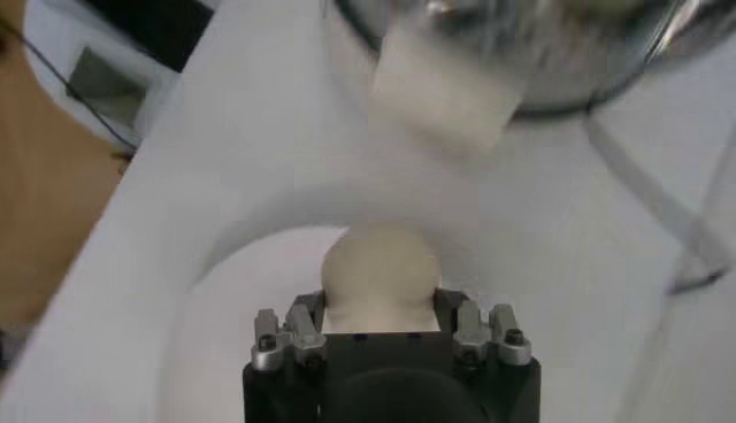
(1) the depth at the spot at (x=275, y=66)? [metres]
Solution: It's roughly 0.407 metres from the lens.
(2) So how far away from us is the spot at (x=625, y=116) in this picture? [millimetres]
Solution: Approximately 455 millimetres.
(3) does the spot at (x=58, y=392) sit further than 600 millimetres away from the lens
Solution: No
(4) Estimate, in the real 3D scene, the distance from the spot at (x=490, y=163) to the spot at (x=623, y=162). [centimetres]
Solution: ~16.8 centimetres
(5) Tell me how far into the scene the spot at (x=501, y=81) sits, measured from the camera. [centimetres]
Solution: Around 22.1 centimetres.
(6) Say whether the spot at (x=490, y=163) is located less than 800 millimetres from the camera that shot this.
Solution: Yes
